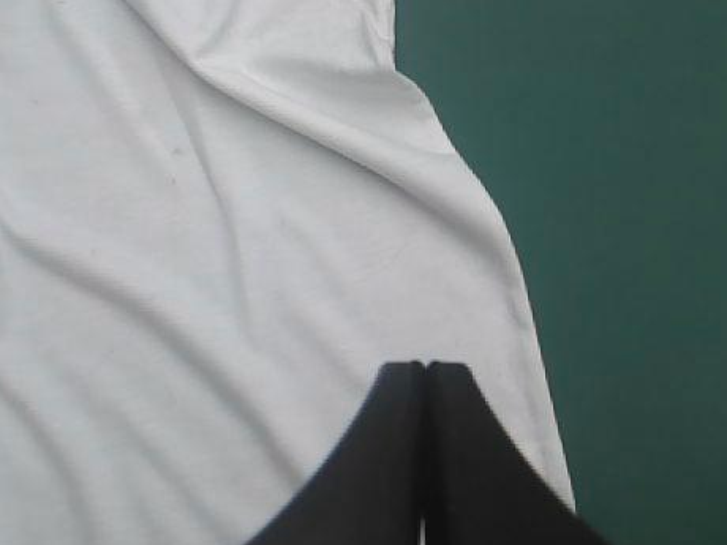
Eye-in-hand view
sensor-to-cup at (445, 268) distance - Not visible.
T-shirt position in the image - (150, 267)
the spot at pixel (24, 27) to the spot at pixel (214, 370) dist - 19.4 cm.
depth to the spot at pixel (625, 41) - 37.4 cm.
